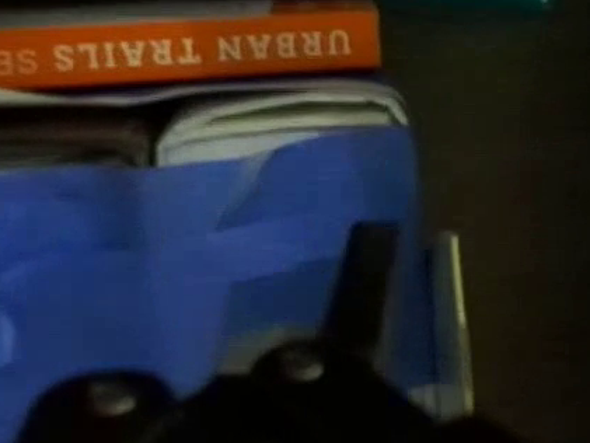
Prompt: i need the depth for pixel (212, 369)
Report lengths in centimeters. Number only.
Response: 23.1

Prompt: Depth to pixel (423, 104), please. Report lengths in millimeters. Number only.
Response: 489

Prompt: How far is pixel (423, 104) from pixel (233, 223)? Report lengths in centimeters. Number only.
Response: 27.9

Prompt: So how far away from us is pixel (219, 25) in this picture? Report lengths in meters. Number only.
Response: 0.241

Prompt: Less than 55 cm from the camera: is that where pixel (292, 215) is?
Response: Yes.

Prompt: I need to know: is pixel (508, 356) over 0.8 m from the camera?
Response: No.

